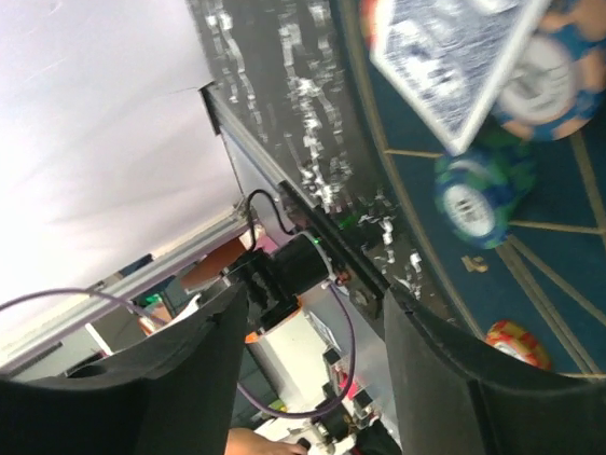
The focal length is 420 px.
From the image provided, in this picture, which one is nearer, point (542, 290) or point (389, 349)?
point (389, 349)

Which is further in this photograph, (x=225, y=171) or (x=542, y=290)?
(x=225, y=171)

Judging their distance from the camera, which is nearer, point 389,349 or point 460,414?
point 460,414

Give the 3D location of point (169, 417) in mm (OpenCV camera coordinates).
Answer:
(-23, 34, 74)

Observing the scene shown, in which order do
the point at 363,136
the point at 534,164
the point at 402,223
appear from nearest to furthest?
the point at 534,164, the point at 363,136, the point at 402,223

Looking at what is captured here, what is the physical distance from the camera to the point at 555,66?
11.6 cm

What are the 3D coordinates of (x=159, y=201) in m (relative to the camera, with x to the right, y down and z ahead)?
(-0.248, -0.046, 0.740)

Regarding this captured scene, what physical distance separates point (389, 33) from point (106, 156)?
0.55 metres

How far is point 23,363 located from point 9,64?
54.3 cm

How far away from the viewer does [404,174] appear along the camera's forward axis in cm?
25.7

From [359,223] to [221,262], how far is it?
584mm

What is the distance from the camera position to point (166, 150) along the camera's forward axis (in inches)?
26.71

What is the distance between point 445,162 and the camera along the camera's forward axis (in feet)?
0.61

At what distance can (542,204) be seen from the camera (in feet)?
0.57

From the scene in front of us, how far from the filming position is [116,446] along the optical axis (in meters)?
0.06

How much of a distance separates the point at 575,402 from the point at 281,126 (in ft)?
1.33

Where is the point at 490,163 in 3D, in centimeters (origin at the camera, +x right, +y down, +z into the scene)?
(7.5, -2.6, 16.6)

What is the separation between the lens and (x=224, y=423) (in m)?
0.12

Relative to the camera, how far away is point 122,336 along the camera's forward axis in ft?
3.31

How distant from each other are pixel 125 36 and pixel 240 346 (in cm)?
50.8

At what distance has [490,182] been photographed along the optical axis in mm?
168

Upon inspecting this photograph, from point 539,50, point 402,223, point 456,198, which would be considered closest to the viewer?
point 539,50

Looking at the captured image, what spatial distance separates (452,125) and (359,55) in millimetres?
91
